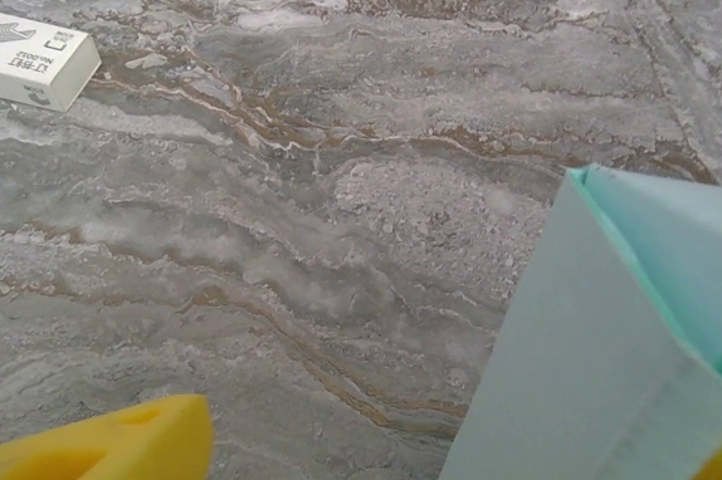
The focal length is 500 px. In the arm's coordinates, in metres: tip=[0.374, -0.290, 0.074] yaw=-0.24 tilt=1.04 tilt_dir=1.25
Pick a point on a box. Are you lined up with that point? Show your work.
Box: pixel (25, 60)
Going straight down, the gripper lands at: (355, 468)
Gap right in the image ≈ -0.127 m
Gap up in the image ≈ 0.132 m
Image right, in the arm's axes = (cos(yaw), sin(yaw)) = (cos(-0.24), sin(-0.24)) = (0.971, -0.238)
Image up, in the arm's axes = (-sin(yaw), cos(yaw)) = (0.238, 0.971)
Move = gap right · image right + gap up · image up = -0.127 · (0.971, -0.238) + 0.132 · (0.238, 0.971) = (-0.092, 0.158) m
Target = tip + move = (0.374, -0.290) + (-0.092, 0.158) = (0.282, -0.132) m
Distance to move = √((-0.092)² + 0.158²) = 0.183 m
Lined up (within 0.02 m)? 0.183 ≥ 0.02, so no
